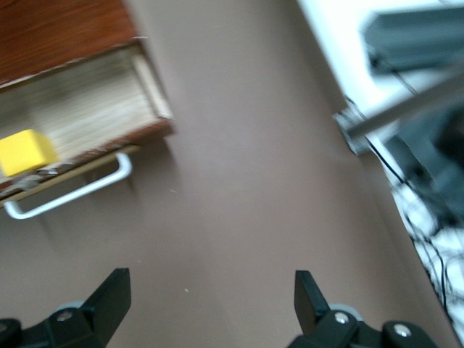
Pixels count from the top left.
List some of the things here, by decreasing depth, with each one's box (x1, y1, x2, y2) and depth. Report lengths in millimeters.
1. brown wooden drawer cabinet: [0, 0, 171, 219], 416 mm
2. yellow block: [0, 129, 58, 176], 364 mm

